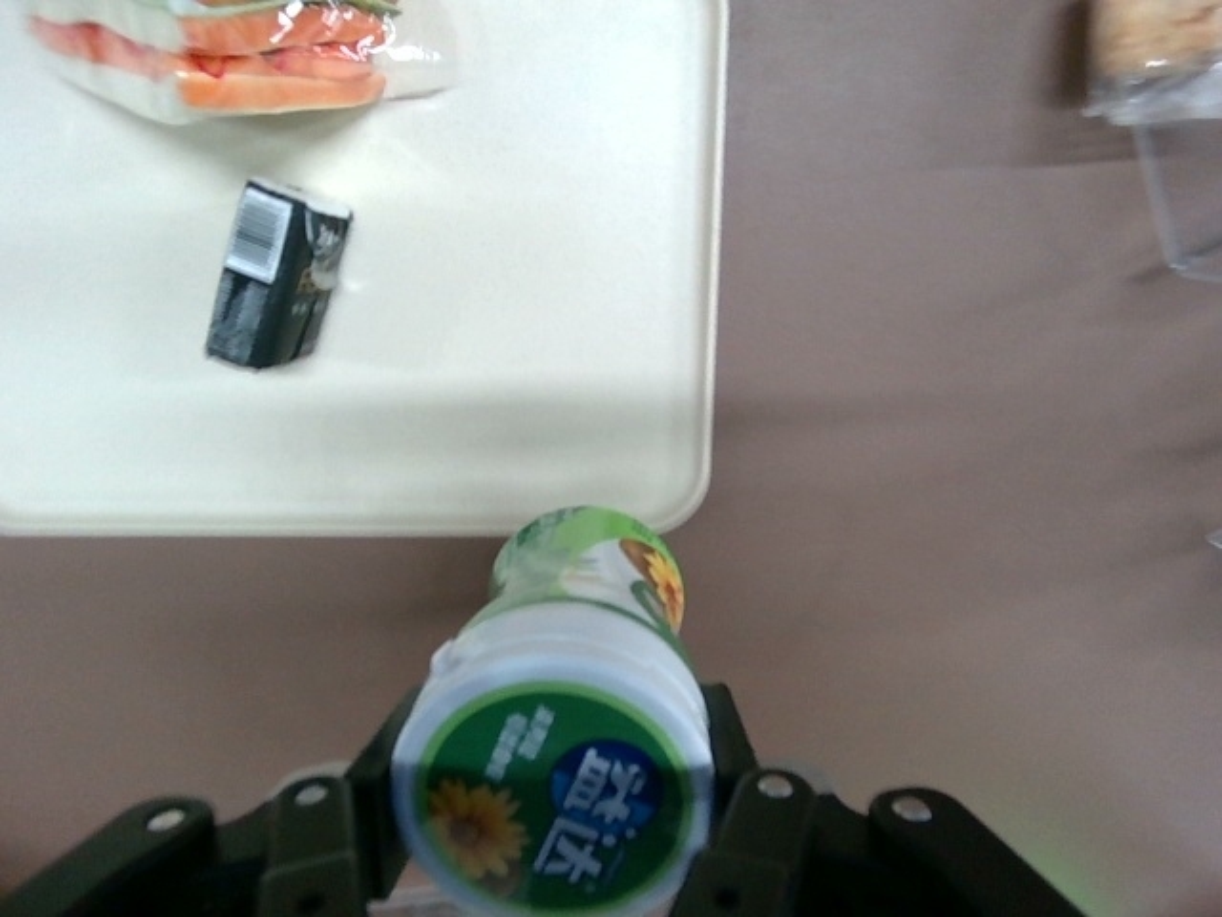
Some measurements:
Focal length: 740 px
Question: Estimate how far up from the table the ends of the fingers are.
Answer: The tips are 22.2 cm up.

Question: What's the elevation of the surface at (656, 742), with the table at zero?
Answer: It's 25.3 cm up.

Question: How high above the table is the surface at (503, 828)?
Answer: Its height is 25.4 cm.

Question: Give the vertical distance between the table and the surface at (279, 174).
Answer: Its height is 0.0 cm.

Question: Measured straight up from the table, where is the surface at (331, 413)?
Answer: It's 0.0 cm up.

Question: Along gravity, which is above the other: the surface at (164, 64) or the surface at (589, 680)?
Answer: The surface at (589, 680) is higher.

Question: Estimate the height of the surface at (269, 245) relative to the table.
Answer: It's 5.6 cm up.

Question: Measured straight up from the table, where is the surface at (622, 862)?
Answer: It's 25.5 cm up.

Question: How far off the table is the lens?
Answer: It's 35.5 cm up.

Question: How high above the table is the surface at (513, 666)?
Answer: It's 25.0 cm up.

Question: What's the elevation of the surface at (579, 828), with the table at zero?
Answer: Its height is 25.5 cm.

